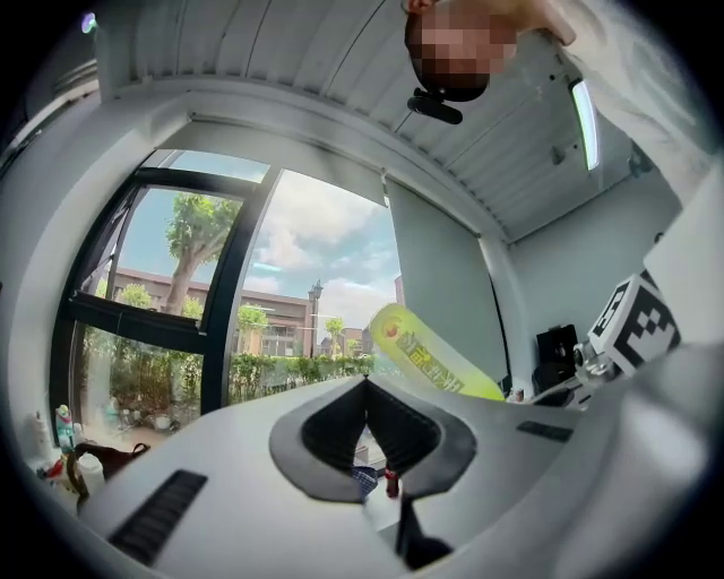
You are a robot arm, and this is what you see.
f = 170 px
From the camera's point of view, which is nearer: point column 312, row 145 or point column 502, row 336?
Point column 312, row 145
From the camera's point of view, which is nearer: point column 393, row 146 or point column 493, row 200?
Point column 393, row 146
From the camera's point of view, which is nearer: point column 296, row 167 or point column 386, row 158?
Point column 296, row 167
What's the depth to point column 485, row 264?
~2.01 m
